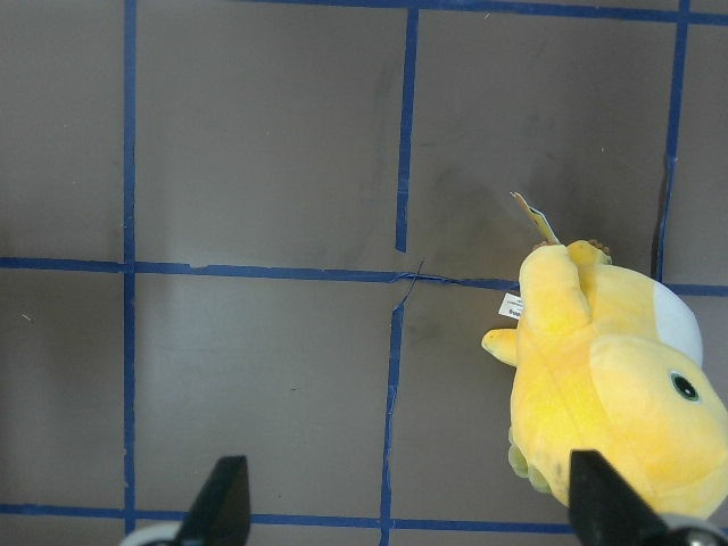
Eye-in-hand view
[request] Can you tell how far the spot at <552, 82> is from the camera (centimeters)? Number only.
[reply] 45.6
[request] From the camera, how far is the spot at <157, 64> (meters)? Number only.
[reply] 0.454
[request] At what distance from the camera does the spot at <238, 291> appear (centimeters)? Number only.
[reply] 47.5
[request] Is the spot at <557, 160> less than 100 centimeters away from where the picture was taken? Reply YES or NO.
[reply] YES
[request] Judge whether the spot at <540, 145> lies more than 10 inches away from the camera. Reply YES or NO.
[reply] YES
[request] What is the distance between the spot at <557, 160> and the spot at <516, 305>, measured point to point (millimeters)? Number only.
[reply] 132
